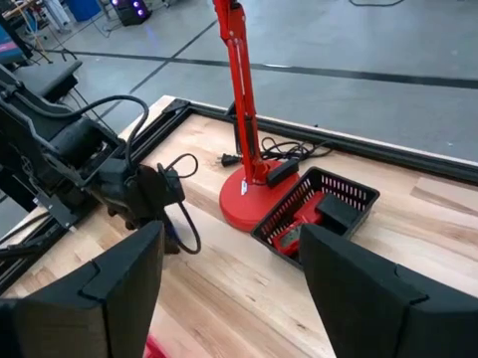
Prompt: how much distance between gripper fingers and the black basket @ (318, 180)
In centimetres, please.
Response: 45 cm

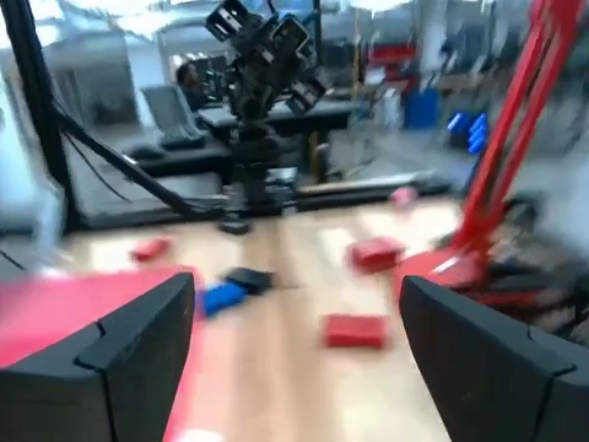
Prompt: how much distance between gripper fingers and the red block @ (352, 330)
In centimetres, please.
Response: 29 cm

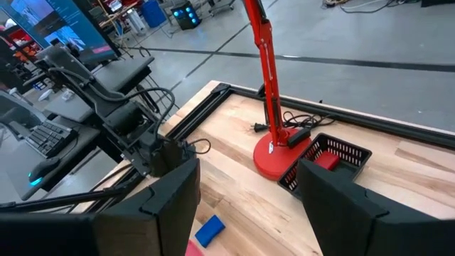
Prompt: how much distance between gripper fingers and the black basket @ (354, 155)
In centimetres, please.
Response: 44 cm

